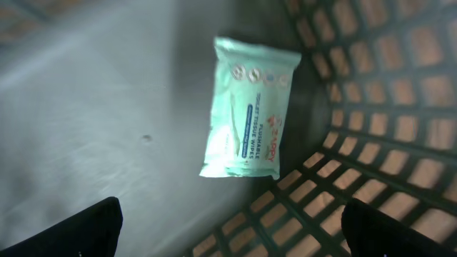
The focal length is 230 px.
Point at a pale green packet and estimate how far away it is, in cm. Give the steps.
Pixel: (255, 67)
Opposite edges: (243, 175), (257, 45)
Size in pixels = sqrt((257 - 243)**2 + (175 - 45)**2) = 131 px
Real size ~ 12.1 cm
Depth = focal length * real size / size in pixels = 230 * 12.1 / 131 = 21.2 cm
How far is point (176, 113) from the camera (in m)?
0.21
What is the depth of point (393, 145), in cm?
18.7
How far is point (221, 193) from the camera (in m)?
0.24
